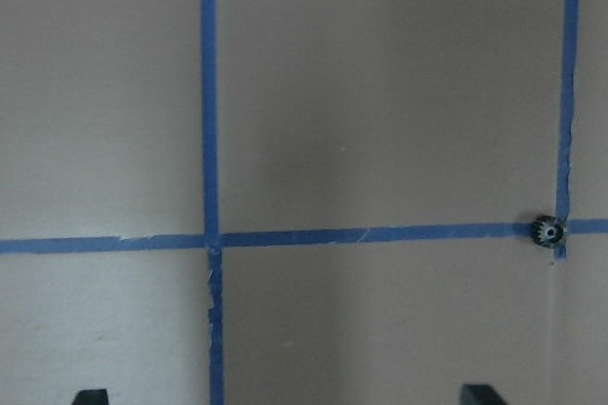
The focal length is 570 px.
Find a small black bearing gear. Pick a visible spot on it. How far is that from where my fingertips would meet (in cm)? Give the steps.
Where the fingertips would meet: at (280, 399), depth ≈ 16.0 cm
Small black bearing gear: at (547, 228), depth ≈ 39.4 cm
Forward = object depth - fingertip depth = 39.4 - 16.0 = 23.4 cm
Right of the fingertips ≈ 20.2 cm
Down from the fingertips ≈ -3.3 cm
Total distance = sqrt(forward^2 + right^2 + down^2) = sqrt(23.4^2 + 20.2^2 + (-3.3)^2) = 31.1 cm
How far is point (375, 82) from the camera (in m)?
0.39
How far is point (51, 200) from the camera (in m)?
0.39
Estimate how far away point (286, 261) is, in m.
0.40
